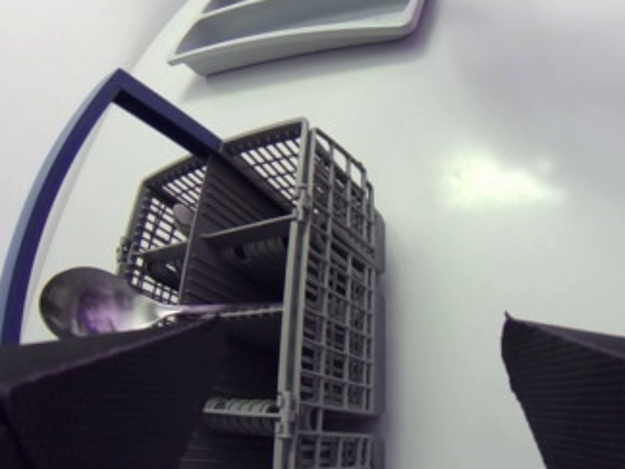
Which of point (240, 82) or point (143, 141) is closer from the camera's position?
point (240, 82)

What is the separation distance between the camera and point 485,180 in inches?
11.67

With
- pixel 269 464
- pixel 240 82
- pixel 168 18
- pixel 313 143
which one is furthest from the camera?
pixel 168 18

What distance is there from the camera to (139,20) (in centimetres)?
83.0

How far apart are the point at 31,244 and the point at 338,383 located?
0.158 meters

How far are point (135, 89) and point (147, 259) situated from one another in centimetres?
12.3

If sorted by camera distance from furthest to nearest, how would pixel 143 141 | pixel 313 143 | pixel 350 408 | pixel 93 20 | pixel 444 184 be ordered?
pixel 93 20 > pixel 143 141 > pixel 444 184 > pixel 313 143 > pixel 350 408

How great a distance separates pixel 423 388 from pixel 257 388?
10.4 centimetres

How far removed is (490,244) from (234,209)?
6.77 inches

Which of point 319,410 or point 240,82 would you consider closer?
point 319,410

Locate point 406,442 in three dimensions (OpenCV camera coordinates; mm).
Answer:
(56, 132, 250)

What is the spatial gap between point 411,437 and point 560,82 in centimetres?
28.8

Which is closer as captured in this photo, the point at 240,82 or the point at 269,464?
the point at 269,464

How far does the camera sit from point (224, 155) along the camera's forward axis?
0.274 m

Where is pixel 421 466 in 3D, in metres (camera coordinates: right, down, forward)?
(0.064, 0.144, 0.238)

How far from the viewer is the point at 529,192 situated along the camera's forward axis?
0.899 ft

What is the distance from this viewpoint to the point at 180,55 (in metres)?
0.541

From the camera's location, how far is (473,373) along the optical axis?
9.71 inches

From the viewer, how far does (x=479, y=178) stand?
0.300 meters

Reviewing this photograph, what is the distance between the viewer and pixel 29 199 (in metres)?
0.165

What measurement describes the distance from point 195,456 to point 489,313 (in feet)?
0.640

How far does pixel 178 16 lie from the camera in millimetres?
801

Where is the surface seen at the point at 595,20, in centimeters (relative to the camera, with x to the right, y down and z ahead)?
(24.8, -19.2, 29.7)
